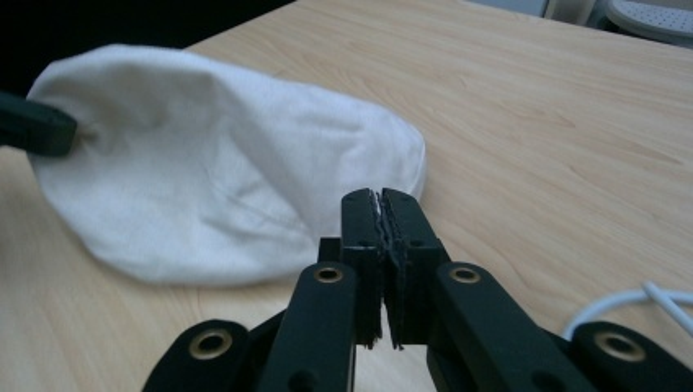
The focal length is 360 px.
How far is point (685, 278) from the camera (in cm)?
19.0
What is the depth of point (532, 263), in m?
0.203
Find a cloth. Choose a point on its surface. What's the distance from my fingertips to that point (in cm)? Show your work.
Where the fingertips would meet: pixel (374, 216), depth ≈ 11.2 cm
Cloth: pixel (223, 152), depth ≈ 20.6 cm
Forward = object depth - fingertip depth = 20.6 - 11.2 = 9.4 cm
Right of the fingertips ≈ -8.0 cm
Down from the fingertips ≈ -3.1 cm
Total distance = √(forward² + right² + down²) = √(9.4² + (-8.0)² + (-3.1)²) = 12.7 cm
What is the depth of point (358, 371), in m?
0.171
